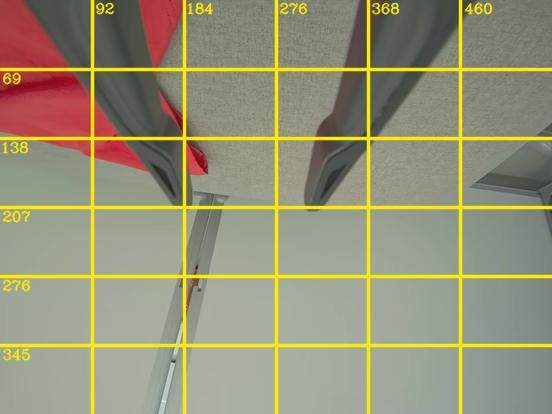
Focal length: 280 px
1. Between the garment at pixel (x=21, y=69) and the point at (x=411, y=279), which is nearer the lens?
the garment at pixel (x=21, y=69)
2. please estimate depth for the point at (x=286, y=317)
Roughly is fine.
approximately 70 centimeters
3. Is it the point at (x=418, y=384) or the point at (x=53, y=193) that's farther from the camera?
the point at (x=53, y=193)
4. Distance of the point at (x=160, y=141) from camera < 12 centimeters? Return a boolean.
true
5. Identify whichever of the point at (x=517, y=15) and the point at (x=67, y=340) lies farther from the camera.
the point at (x=67, y=340)
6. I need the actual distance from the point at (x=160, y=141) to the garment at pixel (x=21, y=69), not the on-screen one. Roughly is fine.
approximately 32 centimeters
